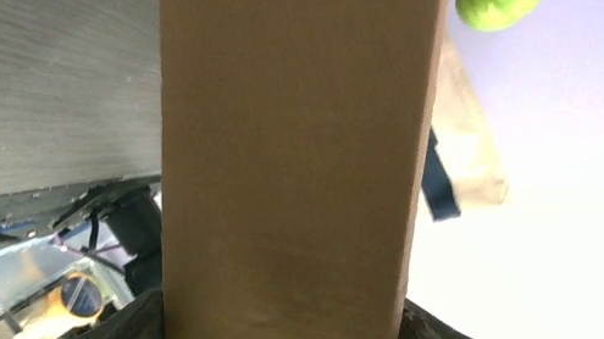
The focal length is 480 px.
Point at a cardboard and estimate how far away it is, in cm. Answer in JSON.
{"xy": [302, 44], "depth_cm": 9.4}
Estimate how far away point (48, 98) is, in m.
0.237
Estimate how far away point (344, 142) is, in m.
0.099
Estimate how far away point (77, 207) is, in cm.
47.6
